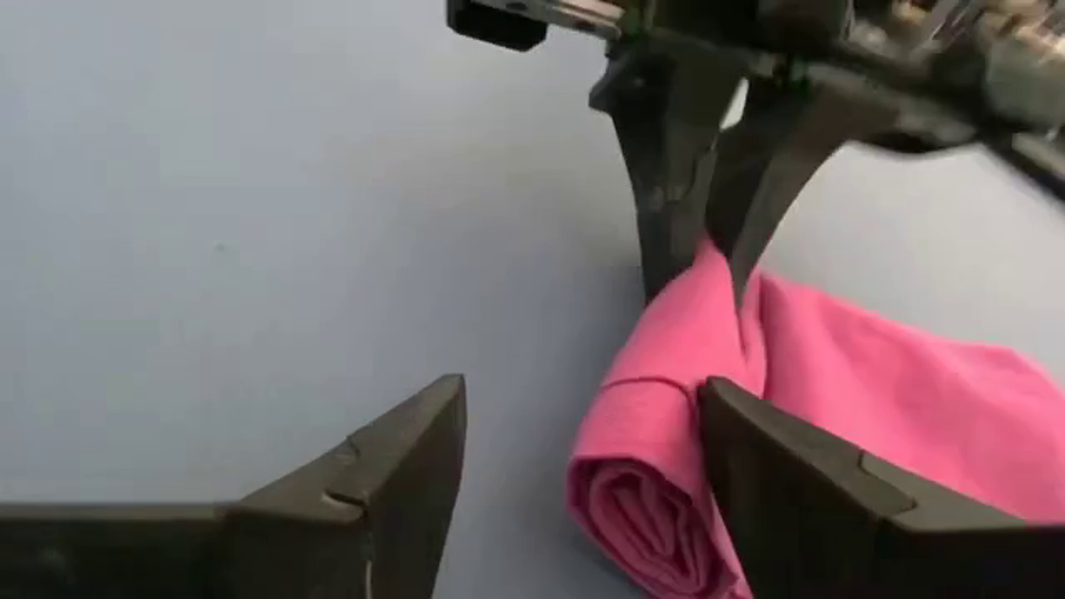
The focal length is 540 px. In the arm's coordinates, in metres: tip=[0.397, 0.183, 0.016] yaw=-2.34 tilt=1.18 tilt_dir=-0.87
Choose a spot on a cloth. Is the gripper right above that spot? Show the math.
Cloth: pixel (949, 406)
Going straight down, the gripper lands at: (538, 488)
Offset right in the picture ≈ 0.151 m
Offset up in the picture ≈ 0.048 m
Picture right, in the arm's axes = (cos(yaw), sin(yaw)) = (cos(-2.34), sin(-2.34)) = (-0.696, -0.718)
Picture up, in the arm's axes = (-sin(yaw), cos(yaw)) = (0.718, -0.696)
Move = offset right · picture right + offset up · picture up = 0.151 · (-0.696, -0.718) + 0.048 · (0.718, -0.696) = (-0.071, -0.142) m
Target = tip + move = (0.397, 0.183) + (-0.071, -0.142) = (0.326, 0.041) m
Length of the move = √((-0.071)² + (-0.142)²) = 0.159 m
Lined up (within 0.02 m)? 0.159 ≥ 0.02, so no
